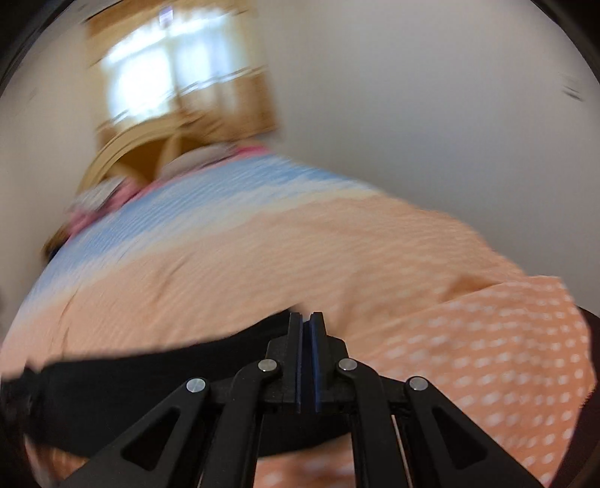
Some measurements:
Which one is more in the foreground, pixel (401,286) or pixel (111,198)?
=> Pixel (401,286) is nearer the lens.
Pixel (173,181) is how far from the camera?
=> I'd estimate 108 cm.
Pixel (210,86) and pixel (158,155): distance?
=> It's about 69 cm.
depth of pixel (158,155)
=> About 145 cm.
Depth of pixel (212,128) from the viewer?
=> About 152 cm.
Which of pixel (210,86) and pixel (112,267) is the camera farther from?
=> The farther one is pixel (210,86).
